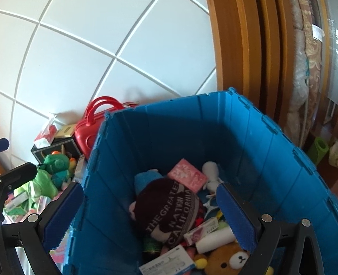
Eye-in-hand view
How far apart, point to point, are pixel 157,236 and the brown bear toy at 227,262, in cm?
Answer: 18.3 cm.
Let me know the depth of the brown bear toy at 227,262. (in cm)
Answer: 26.6 cm.
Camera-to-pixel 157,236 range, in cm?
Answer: 33.8 cm.
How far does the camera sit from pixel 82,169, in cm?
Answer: 59.5 cm.
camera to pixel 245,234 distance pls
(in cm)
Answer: 7.0 cm.
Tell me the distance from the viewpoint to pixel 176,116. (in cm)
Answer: 50.3 cm.
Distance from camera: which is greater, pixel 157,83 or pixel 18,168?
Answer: Pixel 157,83.
